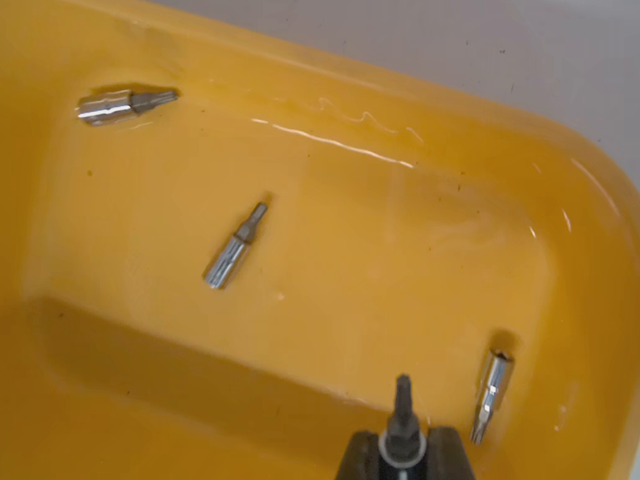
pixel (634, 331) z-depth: 11.6cm.
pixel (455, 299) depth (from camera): 17.7cm.
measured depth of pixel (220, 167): 18.6cm.
